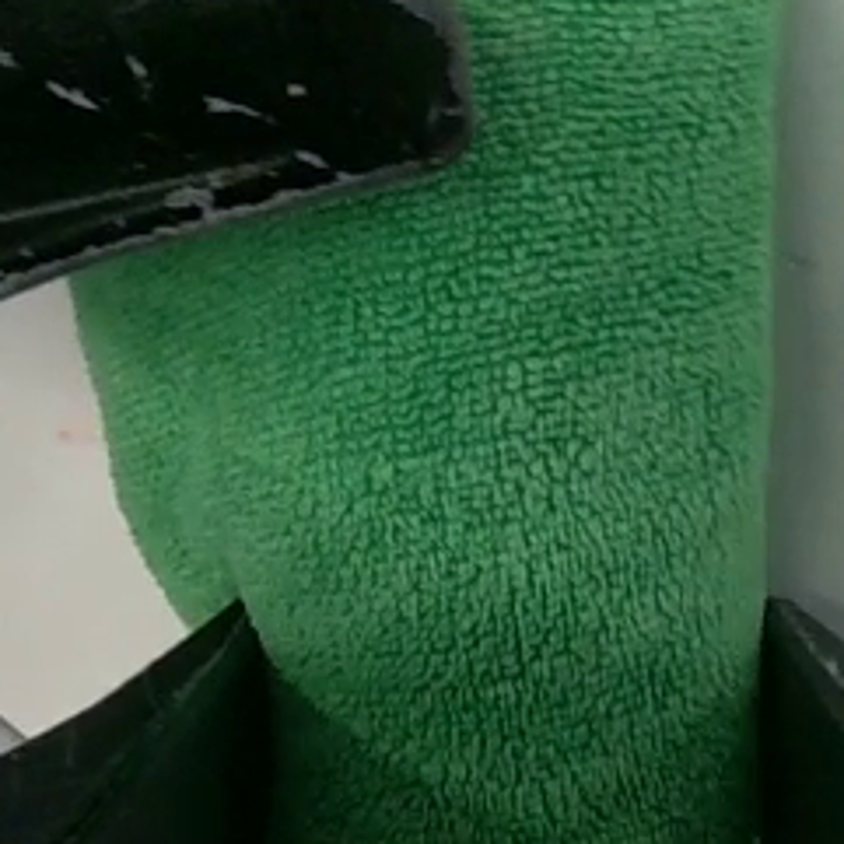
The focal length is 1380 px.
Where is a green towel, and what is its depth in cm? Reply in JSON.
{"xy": [443, 418], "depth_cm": 11.7}
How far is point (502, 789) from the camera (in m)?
0.124
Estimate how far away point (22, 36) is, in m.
0.088
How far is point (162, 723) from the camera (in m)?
0.104
